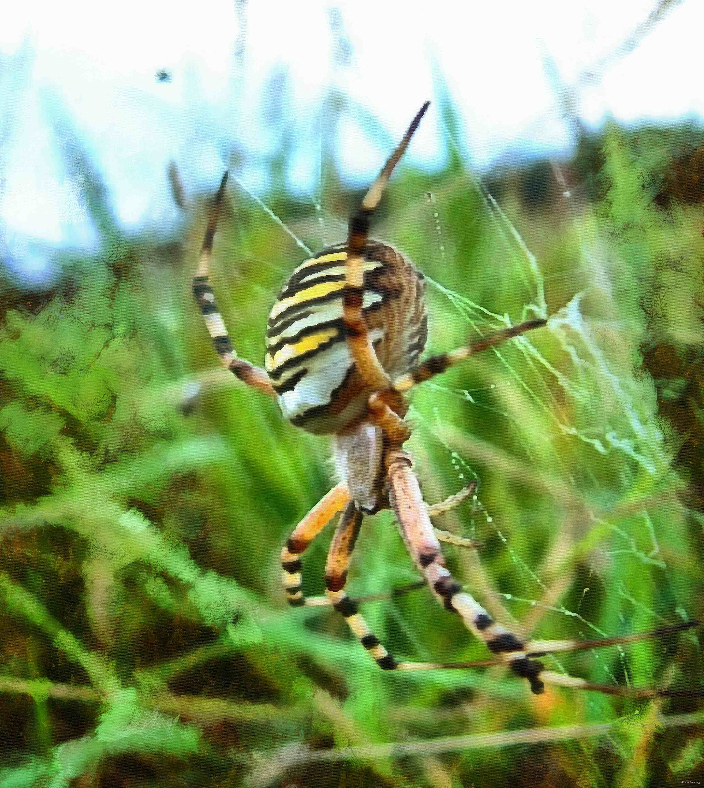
How wide is the spider at pixel [363, 410] where the fingers would close on it?

2.1 cm

Give me the depth of the spider at pixel [363, 410].

5.7 cm

